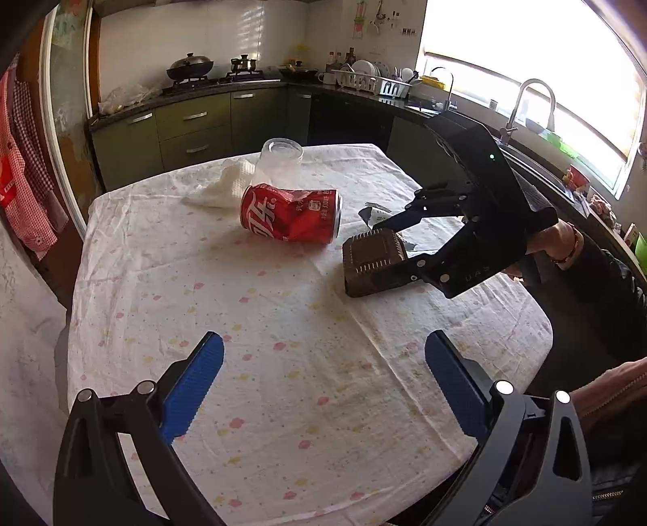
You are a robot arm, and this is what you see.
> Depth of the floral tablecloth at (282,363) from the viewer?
About 194mm
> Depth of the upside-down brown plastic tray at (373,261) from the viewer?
About 230mm
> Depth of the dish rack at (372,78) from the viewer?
About 1097mm
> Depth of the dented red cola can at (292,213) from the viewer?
About 261mm
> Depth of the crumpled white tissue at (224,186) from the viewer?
About 336mm
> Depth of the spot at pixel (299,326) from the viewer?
About 221mm
